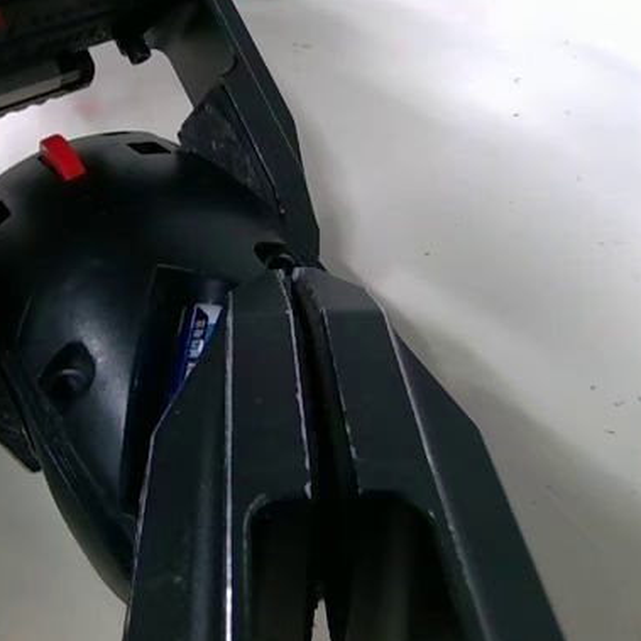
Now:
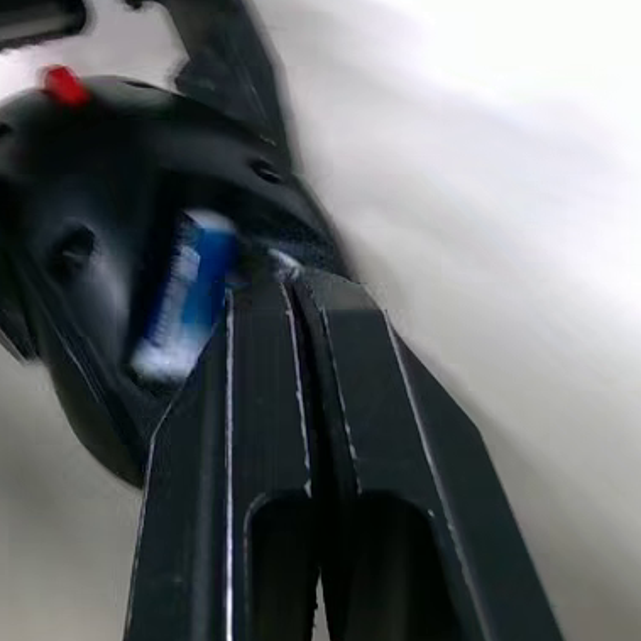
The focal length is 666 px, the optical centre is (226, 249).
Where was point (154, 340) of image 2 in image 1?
hidden
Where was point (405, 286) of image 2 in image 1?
[438, 360]
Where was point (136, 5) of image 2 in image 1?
[144, 46]
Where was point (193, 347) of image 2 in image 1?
hidden
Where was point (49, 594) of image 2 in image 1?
out of view
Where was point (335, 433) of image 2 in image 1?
on the gripper
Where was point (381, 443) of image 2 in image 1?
on the gripper
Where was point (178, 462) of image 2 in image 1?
on the gripper
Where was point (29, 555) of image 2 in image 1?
out of view
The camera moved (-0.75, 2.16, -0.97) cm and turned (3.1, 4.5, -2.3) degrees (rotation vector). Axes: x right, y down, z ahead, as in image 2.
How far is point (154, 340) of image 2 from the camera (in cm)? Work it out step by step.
Same point in image 1: hidden, so can't triangulate
Estimated depth: about 10.9 cm
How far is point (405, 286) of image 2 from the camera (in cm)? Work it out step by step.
Same point in image 1: (438, 360)
Lens distortion: small
Without the rotation = (438, 360) rotated by (-3.1, -4.5, 2.3) degrees = (378, 402)
Shift in y = 402 - 286 = 116 px
Pixels from centre = 402 - 249 = 153 px
Depth = (focal length * move down - pixels from centre * move ahead) / shift = (666 * 2.16 - 153 * (-0.97)) / 116 = (1438.56 - (-148.41)) / 116 = 1586.97 / 116 = 13.7 cm
